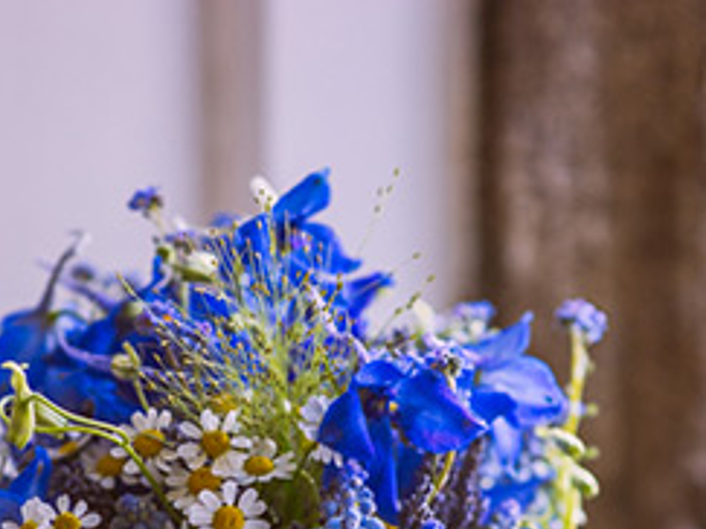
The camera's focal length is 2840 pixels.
<question>Give me the depth of the white daisy flower at pixel (230, 521). Report lengths in meters.</question>
<answer>Looking through the camera, the white daisy flower at pixel (230, 521) is about 0.631 m away.</answer>
